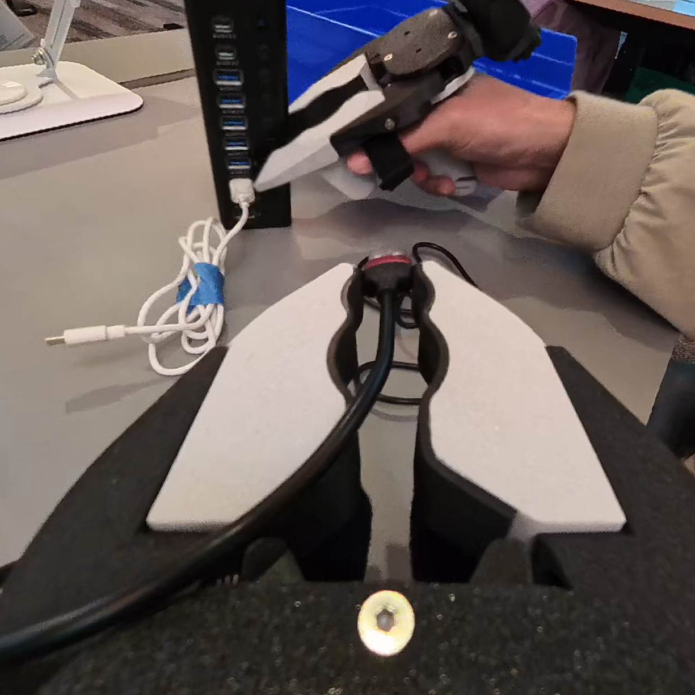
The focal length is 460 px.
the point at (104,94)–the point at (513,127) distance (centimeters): 43.5
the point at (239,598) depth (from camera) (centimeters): 5.5
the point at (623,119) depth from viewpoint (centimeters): 25.4
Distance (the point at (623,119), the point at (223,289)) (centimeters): 27.2
